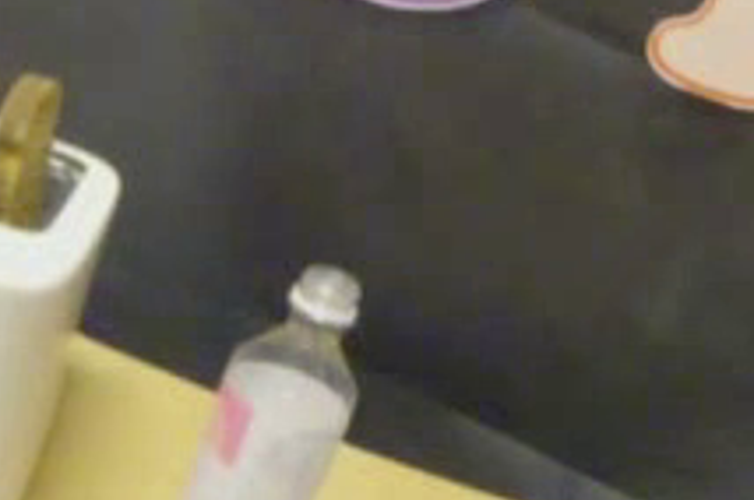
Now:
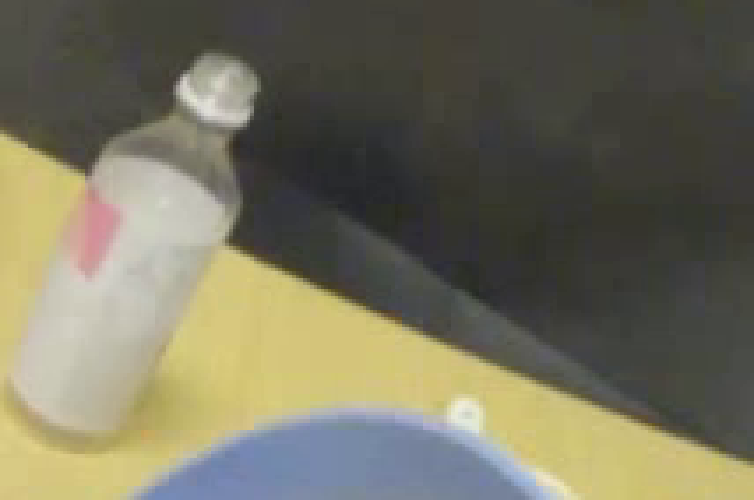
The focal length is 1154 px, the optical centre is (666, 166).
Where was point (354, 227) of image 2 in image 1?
[472, 424]
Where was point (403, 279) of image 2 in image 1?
[523, 467]
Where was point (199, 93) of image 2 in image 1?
[309, 299]
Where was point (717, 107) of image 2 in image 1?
out of view
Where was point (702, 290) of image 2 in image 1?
out of view
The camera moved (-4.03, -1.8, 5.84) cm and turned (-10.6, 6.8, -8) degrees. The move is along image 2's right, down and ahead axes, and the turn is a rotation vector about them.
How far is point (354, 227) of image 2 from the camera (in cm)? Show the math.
In image 1: (472, 424)
Lens distortion: too large to triangulate
Depth by eye: about 84.8 cm
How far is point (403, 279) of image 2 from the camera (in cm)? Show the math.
In image 1: (523, 467)
Lens distortion: too large to triangulate
Depth by eye: about 86.8 cm
